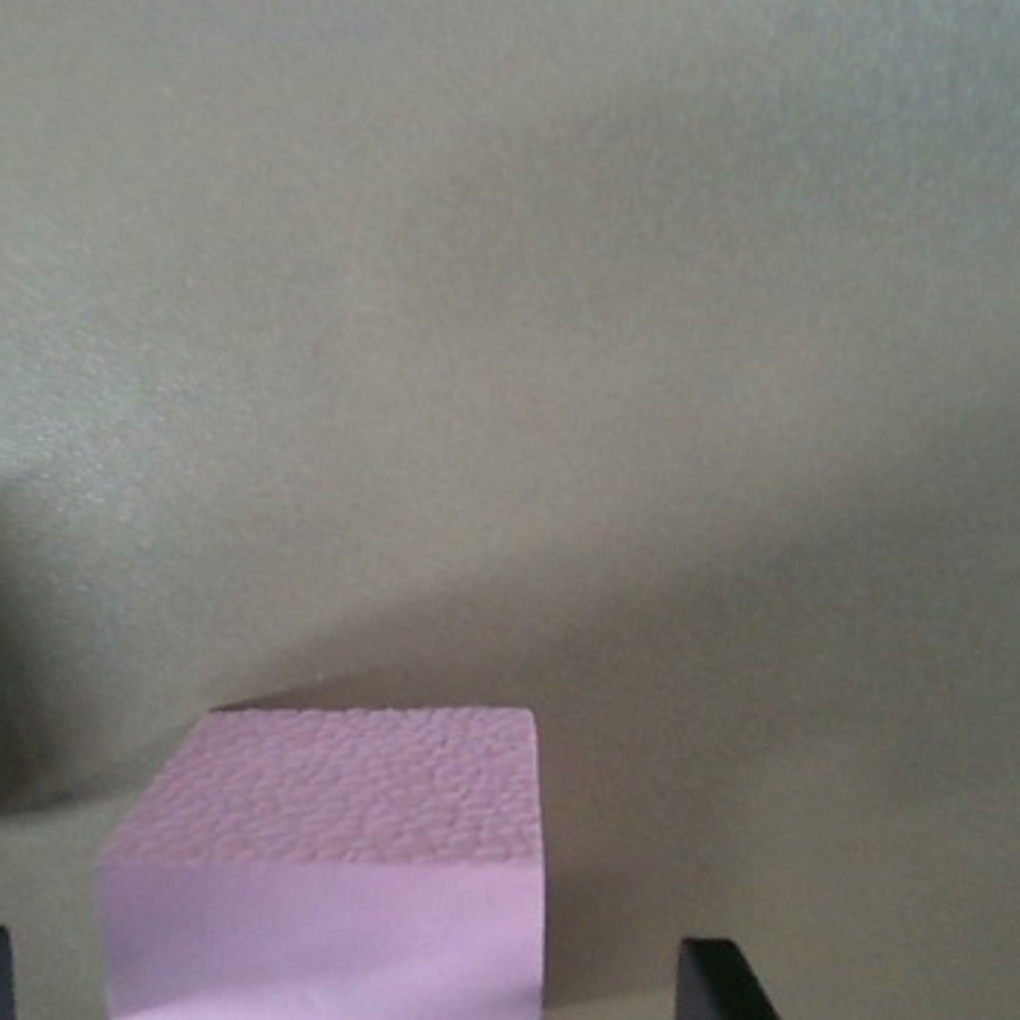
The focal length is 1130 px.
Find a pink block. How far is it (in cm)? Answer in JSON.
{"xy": [322, 890], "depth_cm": 14.7}
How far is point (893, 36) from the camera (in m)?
0.172
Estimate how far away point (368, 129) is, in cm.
18.1
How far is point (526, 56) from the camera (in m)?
0.177
